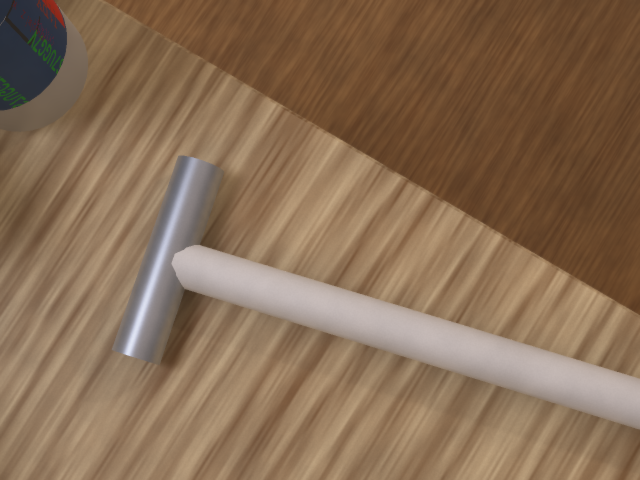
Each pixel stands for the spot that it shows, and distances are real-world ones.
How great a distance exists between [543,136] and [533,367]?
865 millimetres

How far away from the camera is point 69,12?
24.40 inches

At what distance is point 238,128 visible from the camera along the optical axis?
1.969ft

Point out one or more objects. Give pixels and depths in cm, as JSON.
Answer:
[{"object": "hammer", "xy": [339, 312], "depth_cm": 55.2}]

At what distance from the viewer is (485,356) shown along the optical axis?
21.37 inches

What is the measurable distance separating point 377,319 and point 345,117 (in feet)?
2.824

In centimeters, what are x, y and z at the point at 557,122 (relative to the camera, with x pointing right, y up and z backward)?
(30.4, 15.0, -136.6)

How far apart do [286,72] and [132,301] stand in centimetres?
87.9

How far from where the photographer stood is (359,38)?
1405 millimetres

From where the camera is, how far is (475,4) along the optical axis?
140.2 cm

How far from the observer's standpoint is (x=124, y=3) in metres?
1.437

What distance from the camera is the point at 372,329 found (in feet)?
1.806

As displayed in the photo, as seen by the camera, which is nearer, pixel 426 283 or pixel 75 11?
pixel 426 283

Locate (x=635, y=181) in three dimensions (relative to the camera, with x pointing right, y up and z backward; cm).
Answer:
(39.7, 7.4, -134.6)

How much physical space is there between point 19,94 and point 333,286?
192mm

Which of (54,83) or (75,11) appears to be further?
(75,11)

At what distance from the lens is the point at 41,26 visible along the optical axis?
0.534m
